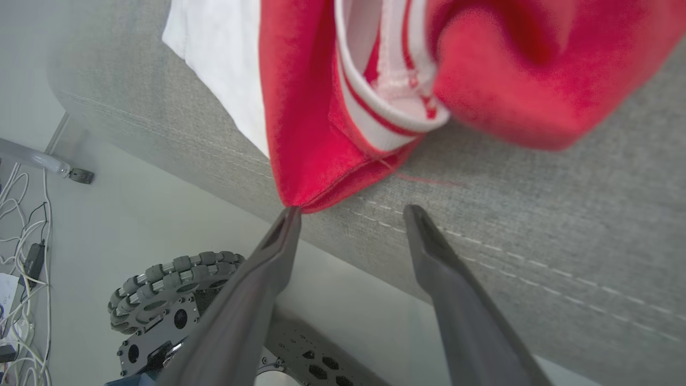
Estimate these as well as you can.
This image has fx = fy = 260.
[INFO] distance from camera to the surface at (619, 168): 77 mm
[INFO] distance from the surface at (600, 201) to the surface at (619, 168): 11 mm
[INFO] the surface at (512, 258) observed depth: 97 mm
[INFO] d(the surface at (512, 258), the surface at (634, 280)): 36 mm
[INFO] measured depth of the surface at (597, 198): 81 mm
[INFO] camera-to-surface at (634, 280) distance: 82 mm
